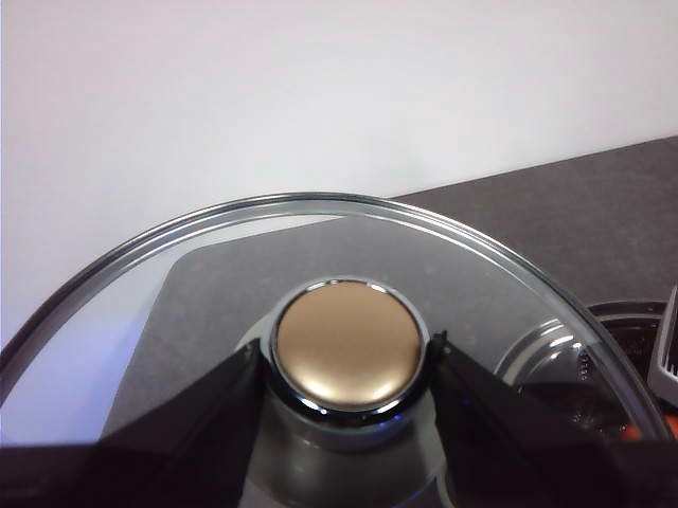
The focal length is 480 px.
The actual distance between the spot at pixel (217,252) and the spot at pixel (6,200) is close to 335 millimetres.
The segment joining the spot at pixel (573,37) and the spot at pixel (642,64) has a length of 121 millimetres.
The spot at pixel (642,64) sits 704 millimetres from the camera.
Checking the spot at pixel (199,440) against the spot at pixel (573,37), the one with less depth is the spot at pixel (199,440).
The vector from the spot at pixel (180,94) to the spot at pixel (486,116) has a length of 454 millimetres.
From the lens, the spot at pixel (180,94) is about 684 millimetres away.
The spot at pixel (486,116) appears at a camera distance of 743 millimetres.
